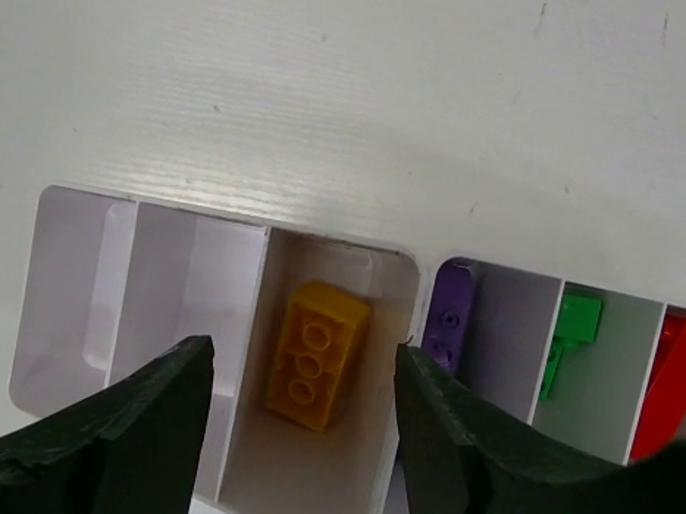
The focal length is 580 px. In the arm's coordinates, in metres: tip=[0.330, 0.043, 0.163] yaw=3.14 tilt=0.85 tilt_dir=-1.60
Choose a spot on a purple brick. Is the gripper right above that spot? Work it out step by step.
Purple brick: at (448, 317)
Spot straight below the gripper: (302, 324)
Gap right in the picture ≈ 0.065 m
Gap up in the picture ≈ 0.000 m
Picture right, in the arm's axes = (cos(yaw), sin(yaw)) = (cos(3.14), sin(3.14)) = (-1.000, 0.002)
Picture up, in the arm's axes = (-sin(yaw), cos(yaw)) = (-0.002, -1.000)
Move = gap right * picture right + gap up * picture up = 0.065 * (-1.000, 0.002) + 0.000 * (-0.002, -1.000) = (-0.065, 0.000) m
New position = tip + move = (0.330, 0.043) + (-0.065, 0.000) = (0.265, 0.043) m
Length of the move = sqrt((-0.065)^2 + 0.000^2) = 0.065 m
Lined up (within 0.02 m)? 0.065 >= 0.02, so no
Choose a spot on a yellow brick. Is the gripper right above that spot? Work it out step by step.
Yellow brick: at (319, 353)
Spot straight below the gripper: (302, 324)
Gap right in the picture ≈ 0.007 m
Gap up in the picture ≈ -0.011 m
Picture right, in the arm's axes = (cos(yaw), sin(yaw)) = (cos(3.14), sin(3.14)) = (-1.000, 0.002)
Picture up, in the arm's axes = (-sin(yaw), cos(yaw)) = (-0.002, -1.000)
Move = gap right * picture right + gap up * picture up = 0.007 * (-1.000, 0.002) + (-0.011) * (-0.002, -1.000) = (-0.007, 0.011) m
New position = tip + move = (0.330, 0.043) + (-0.007, 0.011) = (0.323, 0.054) m
Length of the move = sqrt((-0.007)^2 + 0.011^2) = 0.013 m
Lined up (within 0.02 m)? 0.013 < 0.02, so yes
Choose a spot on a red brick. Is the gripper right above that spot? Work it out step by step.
Red brick: at (679, 375)
Spot straight below the gripper: (302, 324)
Gap right in the picture ≈ 0.156 m
Gap up in the picture ≈ -0.022 m
Picture right, in the arm's axes = (cos(yaw), sin(yaw)) = (cos(3.14), sin(3.14)) = (-1.000, 0.002)
Picture up, in the arm's axes = (-sin(yaw), cos(yaw)) = (-0.002, -1.000)
Move = gap right * picture right + gap up * picture up = 0.156 * (-1.000, 0.002) + (-0.022) * (-0.002, -1.000) = (-0.156, 0.022) m
New position = tip + move = (0.330, 0.043) + (-0.156, 0.022) = (0.174, 0.065) m
Length of the move = sqrt((-0.156)^2 + 0.022^2) = 0.158 m
Lined up (within 0.02 m)? 0.158 >= 0.02, so no
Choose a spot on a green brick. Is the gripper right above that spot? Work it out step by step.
Green brick: at (572, 337)
Spot straight below the gripper: (302, 324)
Gap right in the picture ≈ 0.117 m
Gap up in the picture ≈ -0.007 m
Picture right, in the arm's axes = (cos(yaw), sin(yaw)) = (cos(3.14), sin(3.14)) = (-1.000, 0.002)
Picture up, in the arm's axes = (-sin(yaw), cos(yaw)) = (-0.002, -1.000)
Move = gap right * picture right + gap up * picture up = 0.117 * (-1.000, 0.002) + (-0.007) * (-0.002, -1.000) = (-0.117, 0.007) m
New position = tip + move = (0.330, 0.043) + (-0.117, 0.007) = (0.213, 0.050) m
Length of the move = sqrt((-0.117)^2 + 0.007^2) = 0.117 m
Lined up (within 0.02 m)? 0.117 >= 0.02, so no
